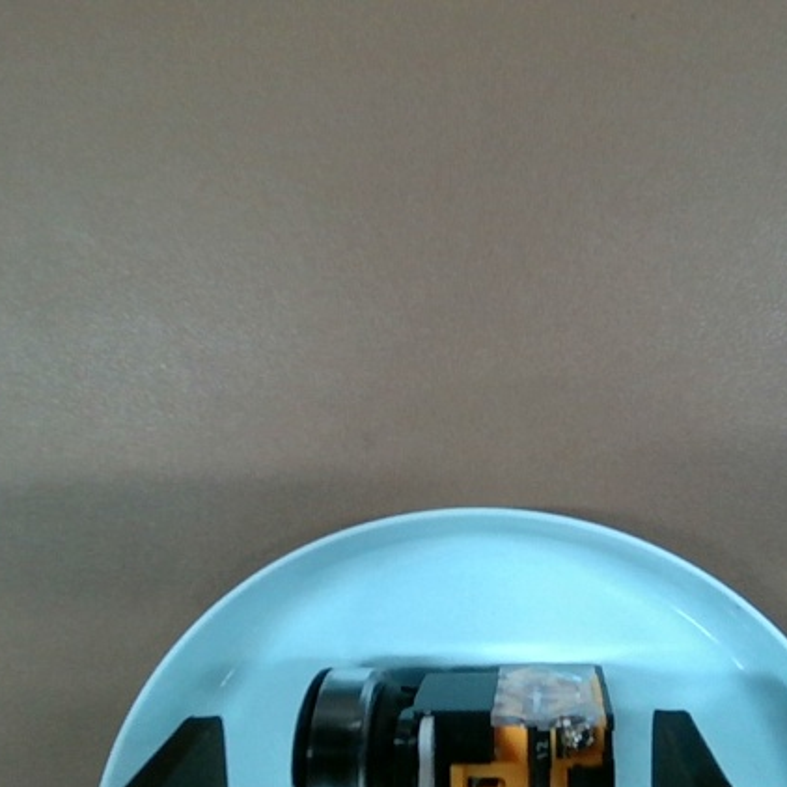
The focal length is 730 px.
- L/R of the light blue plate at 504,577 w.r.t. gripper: right
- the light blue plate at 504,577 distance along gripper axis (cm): 1.1
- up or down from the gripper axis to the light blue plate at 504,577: up
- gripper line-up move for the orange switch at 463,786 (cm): 0.5 to the right; 0.2 down
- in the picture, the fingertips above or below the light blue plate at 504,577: below
